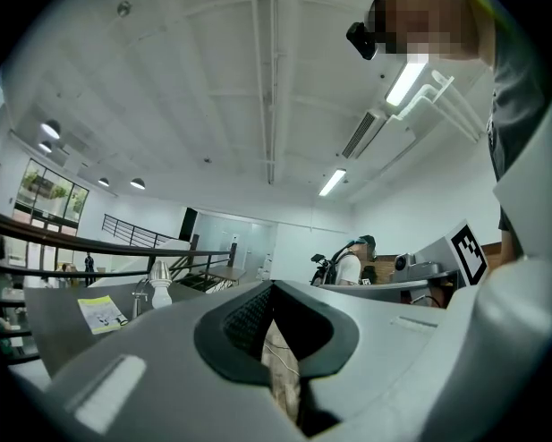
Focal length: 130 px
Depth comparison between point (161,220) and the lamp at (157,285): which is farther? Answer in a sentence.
Depth comparison of point (161,220) and the lamp at (157,285): the farther is point (161,220).
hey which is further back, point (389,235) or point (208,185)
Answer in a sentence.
Of the two, point (389,235) and point (208,185), the farther is point (208,185).
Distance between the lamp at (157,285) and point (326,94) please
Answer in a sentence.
The lamp at (157,285) and point (326,94) sit about 259 centimeters from each other.
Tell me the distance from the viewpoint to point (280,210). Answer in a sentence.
The photo places point (280,210) at a depth of 424 centimeters.
